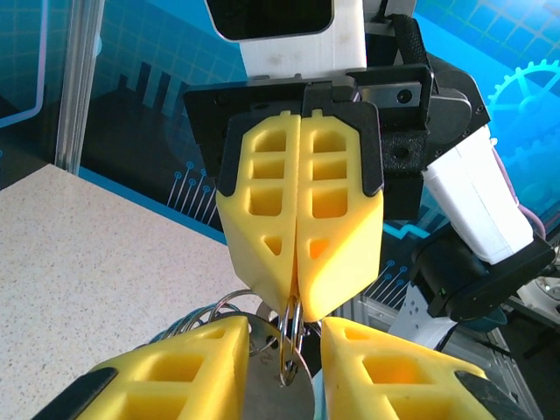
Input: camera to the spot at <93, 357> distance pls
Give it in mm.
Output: approx. 503 millimetres
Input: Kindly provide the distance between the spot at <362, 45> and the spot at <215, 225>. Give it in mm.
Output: approx. 752 millimetres
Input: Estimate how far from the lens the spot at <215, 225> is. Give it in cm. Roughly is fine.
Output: approx. 86 centimetres
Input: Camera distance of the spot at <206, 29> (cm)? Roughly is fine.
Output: approx. 63 centimetres
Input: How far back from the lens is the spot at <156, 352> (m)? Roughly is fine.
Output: approx. 0.07 metres
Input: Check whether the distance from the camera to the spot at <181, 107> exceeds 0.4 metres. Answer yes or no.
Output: yes
